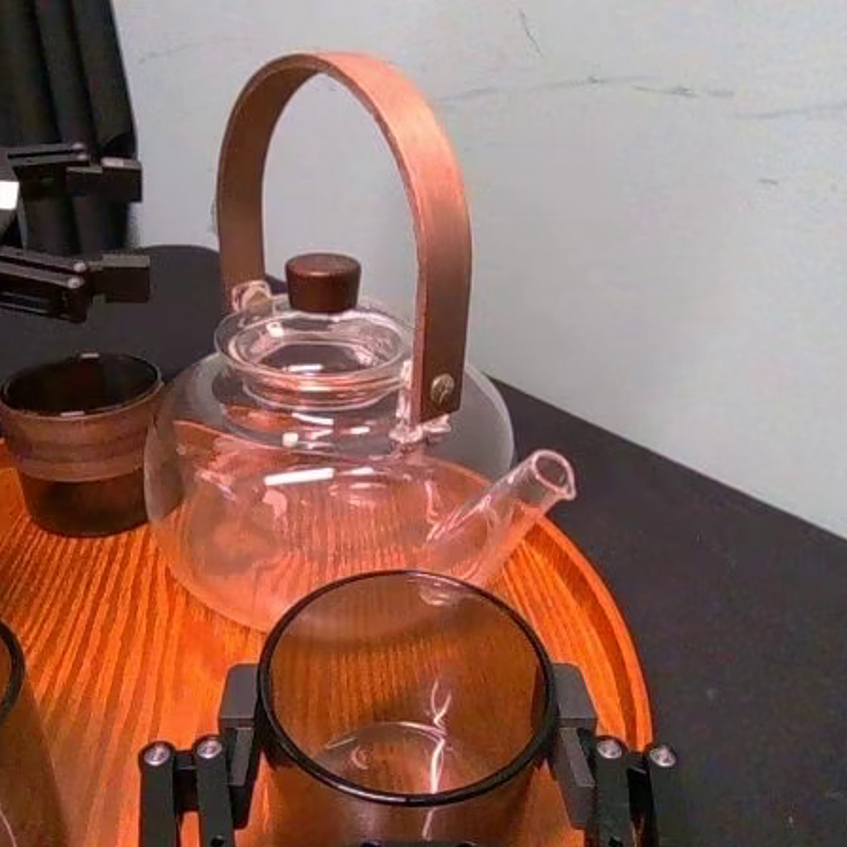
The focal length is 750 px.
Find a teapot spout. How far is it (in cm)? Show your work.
Position in the image: (476, 539)
Opposite edges: (481, 495), (522, 537)
Size in the image = sqrt((522 - 481)**2 + (537 - 495)**2) = 59 px
Physical size ~ 1.9 cm
Depth = focal length * physical size / size in the image = 750 * 1.9 / 59 = 24.2 cm
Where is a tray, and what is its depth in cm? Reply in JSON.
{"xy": [131, 658], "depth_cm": 26.2}
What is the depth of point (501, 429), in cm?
27.3
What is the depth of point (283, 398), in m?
0.254
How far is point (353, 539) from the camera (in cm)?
24.6
